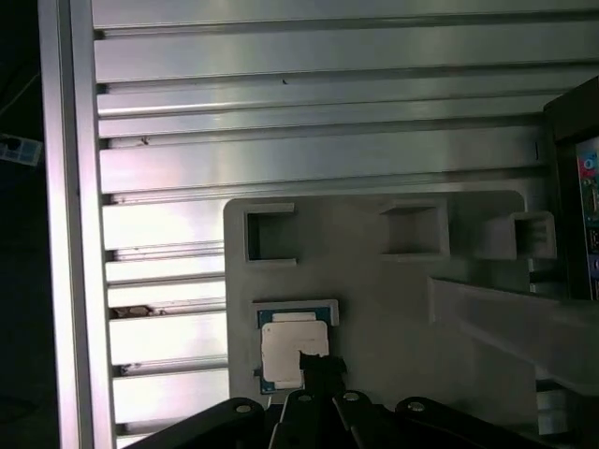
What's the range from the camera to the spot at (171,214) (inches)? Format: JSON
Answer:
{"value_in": 10.2}
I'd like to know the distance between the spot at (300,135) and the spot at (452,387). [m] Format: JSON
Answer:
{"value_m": 0.210}
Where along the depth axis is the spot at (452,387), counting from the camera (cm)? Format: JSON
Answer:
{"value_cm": 26.0}
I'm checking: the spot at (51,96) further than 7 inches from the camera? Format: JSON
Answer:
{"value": true}
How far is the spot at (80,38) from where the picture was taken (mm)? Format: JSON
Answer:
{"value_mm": 261}
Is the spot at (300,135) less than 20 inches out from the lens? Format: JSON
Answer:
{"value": true}
